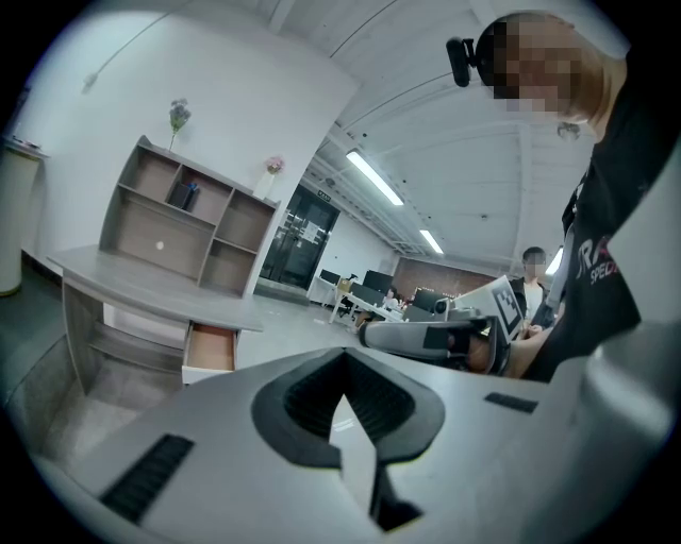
### In terms of distance from the camera, does the surface at <481, 192> exceed the surface at <337, 327>? True or false?
False

### In terms of distance from the camera, does the surface at <209, 227> exceed the surface at <278, 311>? True or false?
False

### In terms of distance from the camera, does the surface at <425, 177> exceed the surface at <277, 273>? True or false?
False

### What's the camera's distance to the surface at <316, 244> (m)? Use a full sentence.
The estimated depth of the surface at <316, 244> from the camera is 2.90 m.

